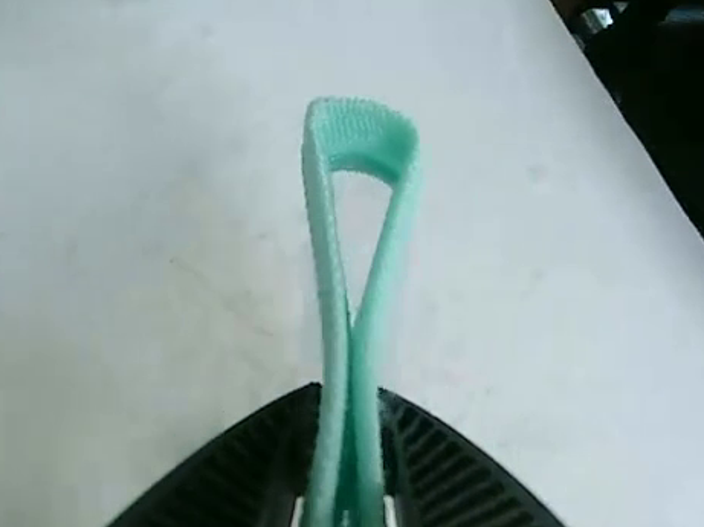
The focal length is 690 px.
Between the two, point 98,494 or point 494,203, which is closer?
point 98,494

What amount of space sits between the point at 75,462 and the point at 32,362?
1.76 inches

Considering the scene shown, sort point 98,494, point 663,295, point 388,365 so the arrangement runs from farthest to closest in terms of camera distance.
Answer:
point 663,295 → point 388,365 → point 98,494

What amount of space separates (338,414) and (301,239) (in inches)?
9.65

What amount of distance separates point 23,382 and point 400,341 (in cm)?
17.6

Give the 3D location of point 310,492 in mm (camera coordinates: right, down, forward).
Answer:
(-7, 38, 115)

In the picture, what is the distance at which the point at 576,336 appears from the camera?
41.4 centimetres

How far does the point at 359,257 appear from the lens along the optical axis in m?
0.372

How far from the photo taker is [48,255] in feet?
1.017

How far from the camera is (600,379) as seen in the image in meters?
0.407

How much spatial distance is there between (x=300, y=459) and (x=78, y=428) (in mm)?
197

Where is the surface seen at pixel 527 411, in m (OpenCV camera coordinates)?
(0.098, 0.083, 0.377)

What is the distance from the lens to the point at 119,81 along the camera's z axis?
1.181 feet

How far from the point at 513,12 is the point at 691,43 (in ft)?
0.702

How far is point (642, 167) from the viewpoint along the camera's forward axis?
0.504 metres

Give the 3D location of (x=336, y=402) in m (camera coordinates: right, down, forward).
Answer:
(-0.003, 0.025, 0.125)

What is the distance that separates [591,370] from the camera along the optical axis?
0.408 metres

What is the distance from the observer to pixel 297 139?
389 mm

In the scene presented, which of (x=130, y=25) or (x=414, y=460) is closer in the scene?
(x=414, y=460)

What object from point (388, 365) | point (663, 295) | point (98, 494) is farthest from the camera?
point (663, 295)

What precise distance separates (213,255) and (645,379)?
0.275 meters

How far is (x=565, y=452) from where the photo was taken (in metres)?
0.377

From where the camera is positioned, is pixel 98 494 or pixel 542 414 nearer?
pixel 98 494
